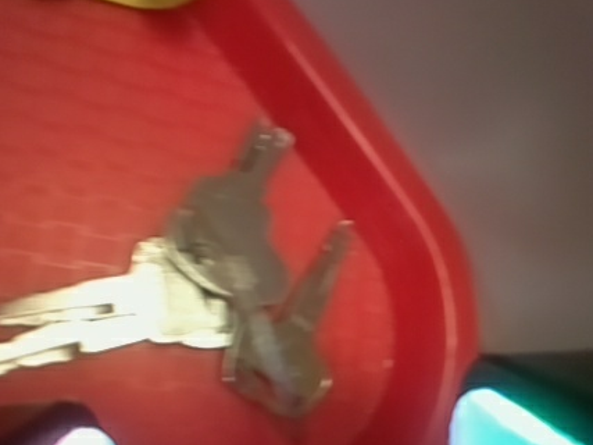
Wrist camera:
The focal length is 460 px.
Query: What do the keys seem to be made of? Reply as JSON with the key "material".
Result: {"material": "metal"}
Query: Tell me how far it is between pixel x=447, y=380 and pixel x=24, y=225. (Unit: inches) Number only.
Result: 4.3
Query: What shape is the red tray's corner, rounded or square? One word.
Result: Rounded
Query: Give the depth of the silver keys at x=200, y=303 relative to the camera. (Unit: inches) Number only.
Result: 4.3
Query: At what distance from the camera does pixel x=24, y=225 appear? (Unit: inches) Number only.
Result: 4.0
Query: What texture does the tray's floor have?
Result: A faint grid-like texture
Query: Distance from pixel x=106, y=365 to the silver keys at x=200, y=303? (Unit: inches) Number only.
Result: 1.0
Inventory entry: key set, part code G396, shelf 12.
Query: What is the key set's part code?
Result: The key set's part code is G396.
